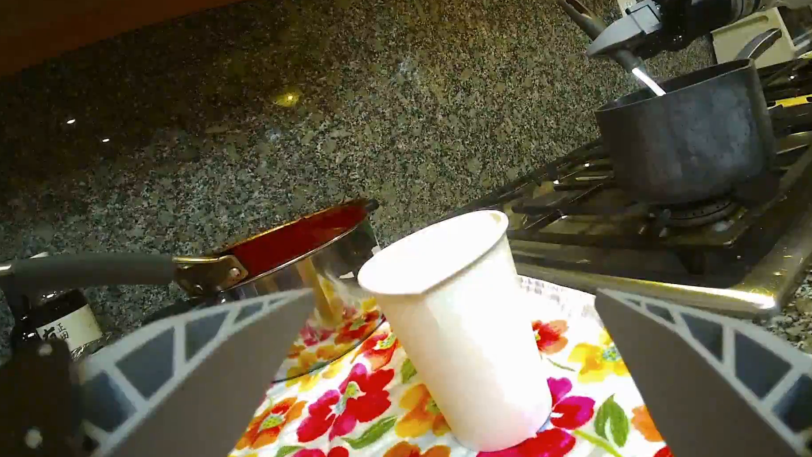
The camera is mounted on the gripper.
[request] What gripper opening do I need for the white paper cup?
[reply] 2.6 inches
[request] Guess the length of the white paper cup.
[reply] 5.0 inches
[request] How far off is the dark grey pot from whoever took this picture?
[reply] 13.0 inches
